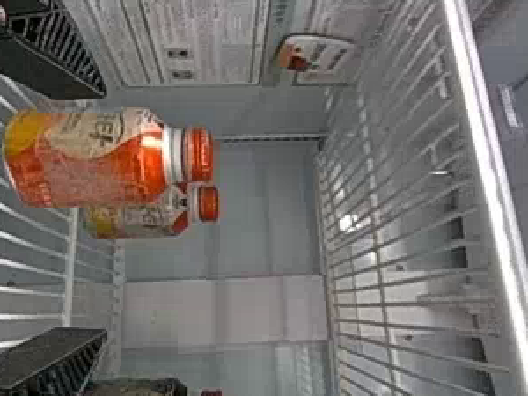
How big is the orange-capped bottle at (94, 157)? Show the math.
True span ≈ 12.7 cm
Opposite edges: (6, 160), (212, 153)
Apparent span = √((212 - 6)² + (160 - 153)²) = 206 px
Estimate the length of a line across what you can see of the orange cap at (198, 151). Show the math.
True span ≈ 3.6 cm
Opposite edges: (198, 127), (198, 180)
Apparent span = 180 - 127 = 53 px
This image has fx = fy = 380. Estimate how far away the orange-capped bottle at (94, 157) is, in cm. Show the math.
Depth = focal length · true span / apparent span = 380 · 12.7 / 206 = 23.4 cm
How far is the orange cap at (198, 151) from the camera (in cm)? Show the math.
Depth = focal length · true span / apparent span = 380 · 3.6 / 53 = 25.8 cm
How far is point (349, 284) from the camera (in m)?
0.450
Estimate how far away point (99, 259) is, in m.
0.477
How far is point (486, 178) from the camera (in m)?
0.192
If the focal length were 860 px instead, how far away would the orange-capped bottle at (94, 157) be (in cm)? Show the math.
Depth = focal length · true span / apparent span = 860 · 12.7 / 206 = 53.0 cm
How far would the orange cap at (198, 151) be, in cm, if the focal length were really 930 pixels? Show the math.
Depth = focal length · true span / apparent span = 930 · 3.6 / 53 = 63.2 cm
